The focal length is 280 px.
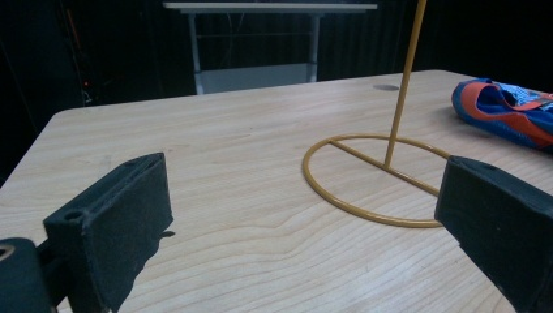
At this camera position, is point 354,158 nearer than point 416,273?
No

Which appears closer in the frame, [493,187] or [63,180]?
[493,187]

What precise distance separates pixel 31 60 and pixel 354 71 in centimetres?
219.4

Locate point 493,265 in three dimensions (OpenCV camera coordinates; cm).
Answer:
(5.6, 2.8, 7.2)

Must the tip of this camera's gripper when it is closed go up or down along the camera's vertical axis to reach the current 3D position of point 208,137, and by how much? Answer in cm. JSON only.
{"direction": "up", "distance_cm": 3.1}

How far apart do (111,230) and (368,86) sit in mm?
557

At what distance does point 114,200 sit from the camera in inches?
2.52

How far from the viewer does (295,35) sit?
73.81 inches

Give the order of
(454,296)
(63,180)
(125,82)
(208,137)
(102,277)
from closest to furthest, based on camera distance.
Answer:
(102,277) < (454,296) < (63,180) < (208,137) < (125,82)

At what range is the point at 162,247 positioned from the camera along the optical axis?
18.7 centimetres

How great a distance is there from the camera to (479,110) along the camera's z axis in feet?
1.144

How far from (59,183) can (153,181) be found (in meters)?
0.236

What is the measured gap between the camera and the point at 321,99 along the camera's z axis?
1.565ft

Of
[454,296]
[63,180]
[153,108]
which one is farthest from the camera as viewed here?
[153,108]

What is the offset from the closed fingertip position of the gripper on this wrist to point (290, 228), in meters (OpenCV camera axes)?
(0.000, 0.044, 0.089)

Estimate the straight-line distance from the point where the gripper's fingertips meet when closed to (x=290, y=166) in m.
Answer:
0.168

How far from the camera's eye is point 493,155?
0.303 m

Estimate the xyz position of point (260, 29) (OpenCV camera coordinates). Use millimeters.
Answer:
(-104, -809, 1790)

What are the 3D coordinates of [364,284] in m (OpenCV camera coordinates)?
(0.050, 0.073, 0.162)

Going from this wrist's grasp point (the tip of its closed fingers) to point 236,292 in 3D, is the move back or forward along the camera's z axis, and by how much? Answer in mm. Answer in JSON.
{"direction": "forward", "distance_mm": 44}

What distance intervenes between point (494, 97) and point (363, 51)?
7.494ft

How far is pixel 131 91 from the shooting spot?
1.636m

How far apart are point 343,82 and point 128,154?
432 millimetres

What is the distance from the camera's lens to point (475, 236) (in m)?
0.078

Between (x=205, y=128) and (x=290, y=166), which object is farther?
(x=205, y=128)

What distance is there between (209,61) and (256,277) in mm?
1776

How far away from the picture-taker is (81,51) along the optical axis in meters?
1.594
